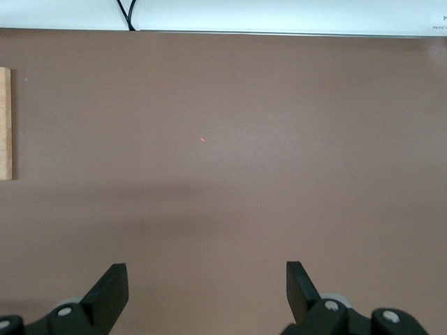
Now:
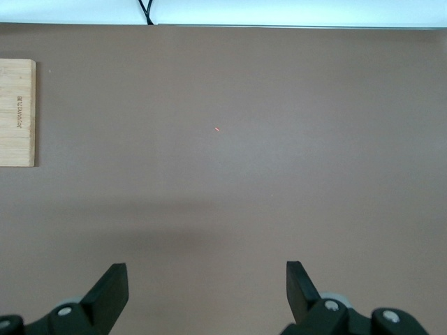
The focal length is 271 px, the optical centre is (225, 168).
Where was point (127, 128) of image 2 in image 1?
[110, 139]
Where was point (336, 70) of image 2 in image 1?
[323, 78]
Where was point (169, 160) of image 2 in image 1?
[154, 172]
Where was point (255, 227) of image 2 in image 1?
[243, 237]
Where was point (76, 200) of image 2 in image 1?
[58, 214]
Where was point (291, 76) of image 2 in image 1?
[278, 84]
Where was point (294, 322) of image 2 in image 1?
on the gripper
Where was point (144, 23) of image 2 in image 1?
[126, 29]
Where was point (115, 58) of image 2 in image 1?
[96, 65]
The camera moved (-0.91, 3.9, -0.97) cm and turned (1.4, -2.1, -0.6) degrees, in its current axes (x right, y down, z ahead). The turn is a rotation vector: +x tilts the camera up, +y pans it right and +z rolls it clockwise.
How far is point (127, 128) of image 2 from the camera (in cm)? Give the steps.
Same point in image 1: (110, 139)
Lens distortion: small
With the camera's turn undone = (110, 139) rotated by (-1.4, 2.1, 0.6) degrees = (122, 145)
Shift in y = 145 − 128 = 17 px
Pixels from centre = 145 − 168 = -23 px
Depth = (focal length × move down − pixels from centre × move ahead) / shift = (271 × 3.9 − (-23) × (-0.97)) / 17 = (1056.9 − 22.31) / 17 = 1034.59 / 17 = 60.9 cm
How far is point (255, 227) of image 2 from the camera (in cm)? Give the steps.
Same point in image 1: (243, 237)
Lens distortion: small
With the camera's turn undone = (243, 237) rotated by (-1.4, 2.1, 0.6) degrees = (252, 245)
Shift in y = 245 − 227 = 18 px
Pixels from centre = 245 − 168 = 77 px
Depth = (focal length × move down − pixels from centre × move ahead) / shift = (271 × 3.9 − 77 × (-0.97)) / 18 = (1056.9 − (-74.69)) / 18 = 1131.59 / 18 = 62.9 cm
